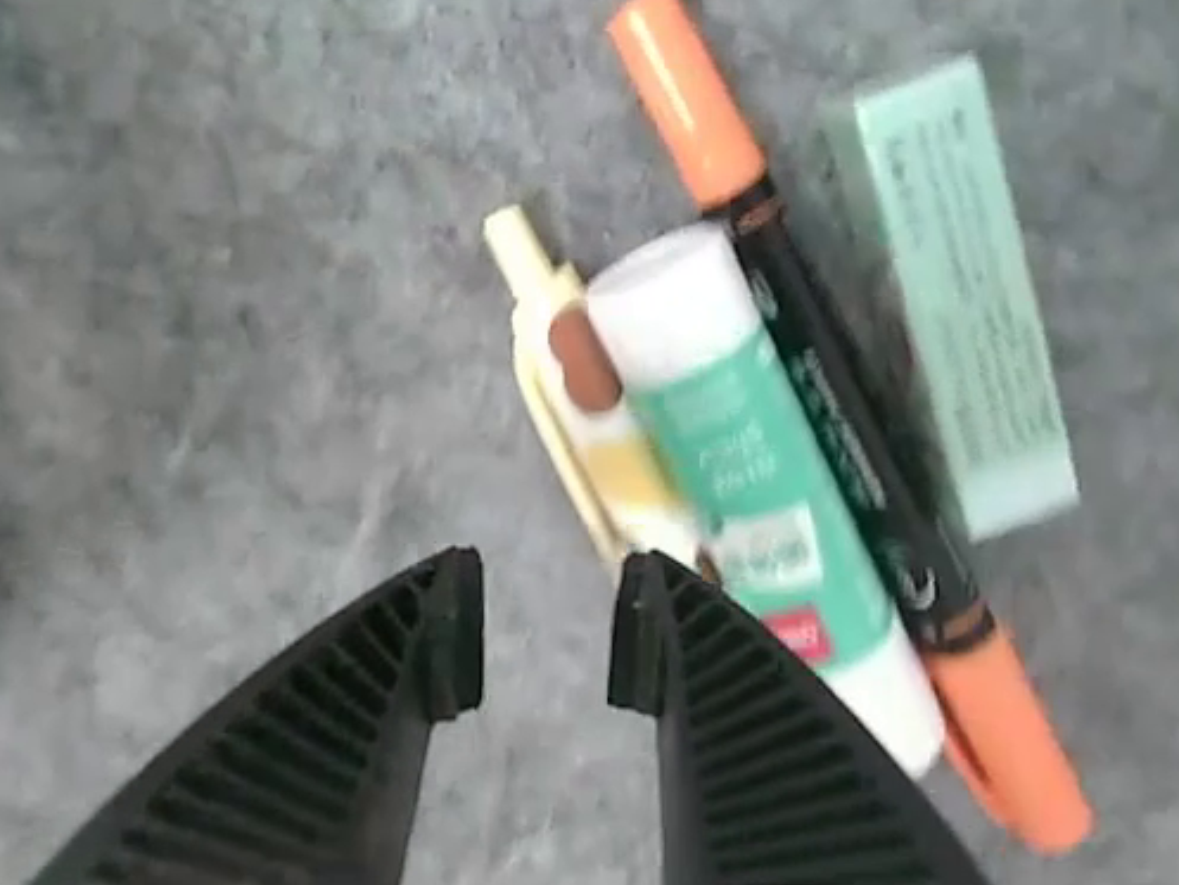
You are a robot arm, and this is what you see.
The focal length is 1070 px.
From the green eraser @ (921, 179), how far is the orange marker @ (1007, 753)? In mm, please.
85 mm
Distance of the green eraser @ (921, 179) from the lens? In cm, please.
13.9 cm
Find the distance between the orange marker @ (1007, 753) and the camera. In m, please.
0.158 m
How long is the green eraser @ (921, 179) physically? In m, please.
0.064 m
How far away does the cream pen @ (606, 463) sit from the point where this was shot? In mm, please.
151 mm
